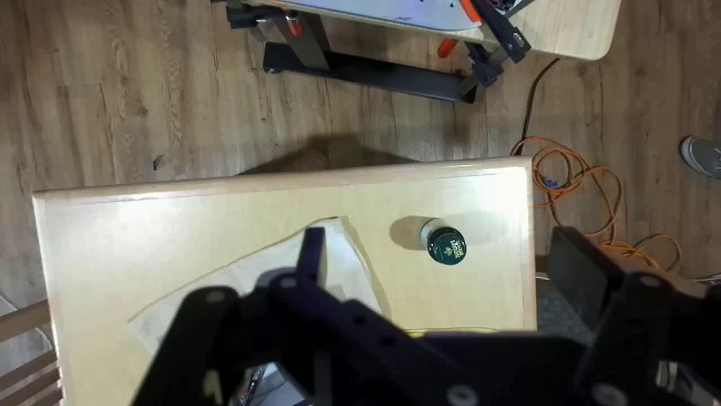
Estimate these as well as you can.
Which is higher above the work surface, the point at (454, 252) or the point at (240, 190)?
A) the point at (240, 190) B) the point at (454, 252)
B)
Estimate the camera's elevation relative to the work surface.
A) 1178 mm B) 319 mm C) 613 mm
C)
